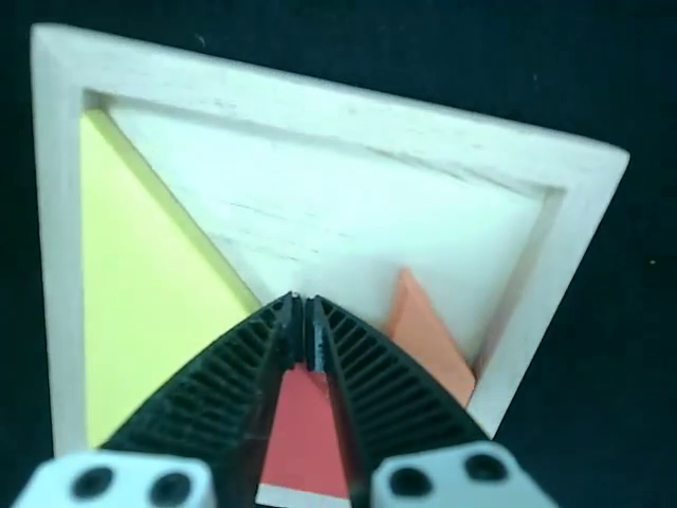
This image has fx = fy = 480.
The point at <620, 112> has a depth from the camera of 11 centimetres.
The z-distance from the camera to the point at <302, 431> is 14 centimetres.
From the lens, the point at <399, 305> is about 13 centimetres away.
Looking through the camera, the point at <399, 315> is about 13 centimetres away.
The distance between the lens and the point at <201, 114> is 11 centimetres.
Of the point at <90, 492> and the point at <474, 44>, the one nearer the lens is the point at <90, 492>.
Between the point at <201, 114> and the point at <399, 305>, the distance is 7 centimetres.
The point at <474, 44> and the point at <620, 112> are 4 centimetres apart.
